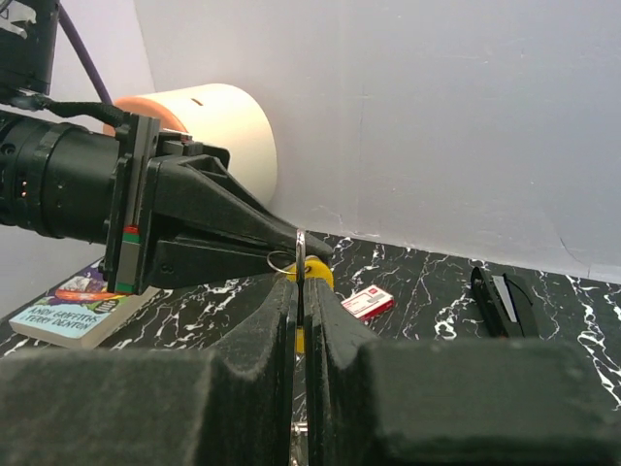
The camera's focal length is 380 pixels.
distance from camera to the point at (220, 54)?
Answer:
0.647 m
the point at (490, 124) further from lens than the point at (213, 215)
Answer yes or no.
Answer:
Yes
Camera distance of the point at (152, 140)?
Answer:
0.162 m
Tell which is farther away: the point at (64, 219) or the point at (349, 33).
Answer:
The point at (349, 33)
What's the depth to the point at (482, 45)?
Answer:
0.485 m
